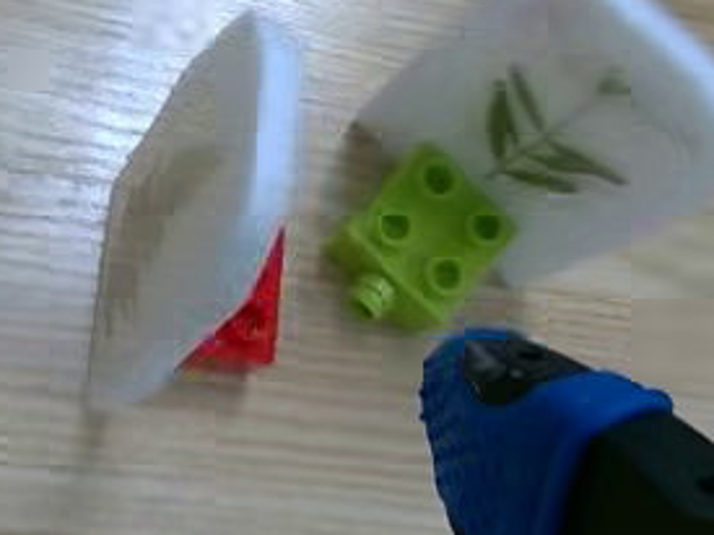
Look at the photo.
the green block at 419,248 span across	4.1 centimetres
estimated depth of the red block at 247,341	23.3 centimetres
